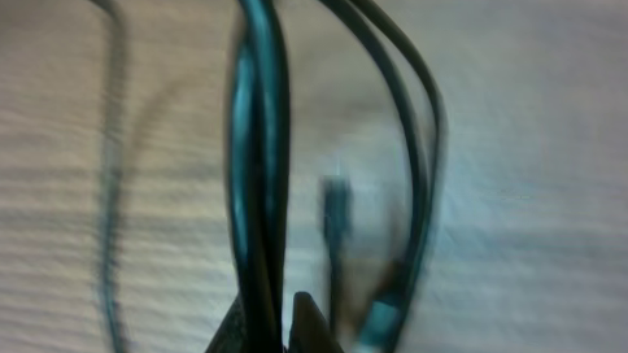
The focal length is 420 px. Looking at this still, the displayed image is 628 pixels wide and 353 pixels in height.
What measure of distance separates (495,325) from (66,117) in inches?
8.55

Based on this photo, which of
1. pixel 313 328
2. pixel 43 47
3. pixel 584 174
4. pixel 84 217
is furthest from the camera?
pixel 43 47

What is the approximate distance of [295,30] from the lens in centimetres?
20.1

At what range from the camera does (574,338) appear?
0.531ft

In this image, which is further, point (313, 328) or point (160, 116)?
point (160, 116)

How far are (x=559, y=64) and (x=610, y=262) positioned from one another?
82 millimetres

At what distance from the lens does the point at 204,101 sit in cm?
19.9

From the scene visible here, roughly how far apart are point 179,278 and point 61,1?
171mm

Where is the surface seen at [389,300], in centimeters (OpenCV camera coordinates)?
(3.0, 4.9, 17.1)

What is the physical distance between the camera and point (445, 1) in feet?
0.64

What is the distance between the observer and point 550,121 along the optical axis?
7.04 inches

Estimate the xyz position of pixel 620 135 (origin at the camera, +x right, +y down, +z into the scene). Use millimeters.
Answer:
(122, -17, 174)

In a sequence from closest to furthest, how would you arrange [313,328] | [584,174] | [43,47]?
[313,328]
[584,174]
[43,47]

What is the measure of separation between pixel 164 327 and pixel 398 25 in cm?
17.1

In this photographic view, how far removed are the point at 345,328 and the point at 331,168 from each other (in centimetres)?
6.6

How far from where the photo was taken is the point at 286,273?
17.8 centimetres

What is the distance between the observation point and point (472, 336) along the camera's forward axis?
16.6 centimetres

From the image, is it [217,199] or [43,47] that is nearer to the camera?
[217,199]

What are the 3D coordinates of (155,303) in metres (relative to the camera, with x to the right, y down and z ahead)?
(-0.070, 0.055, 0.182)

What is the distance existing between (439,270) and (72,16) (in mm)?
228

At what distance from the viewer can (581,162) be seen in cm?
17.4

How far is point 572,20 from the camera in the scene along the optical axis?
0.612 ft

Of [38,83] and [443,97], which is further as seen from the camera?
[38,83]
